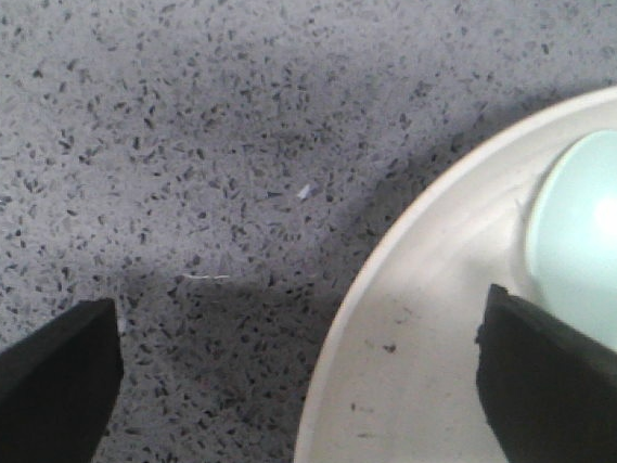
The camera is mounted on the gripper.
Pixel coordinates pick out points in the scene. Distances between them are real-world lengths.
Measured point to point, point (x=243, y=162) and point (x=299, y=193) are 17 mm apart.
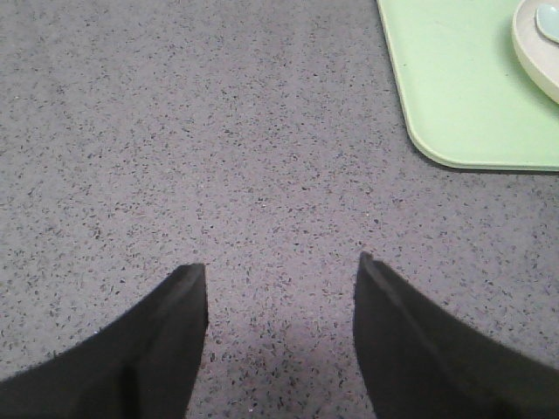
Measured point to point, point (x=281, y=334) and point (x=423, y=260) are 101 mm apart.
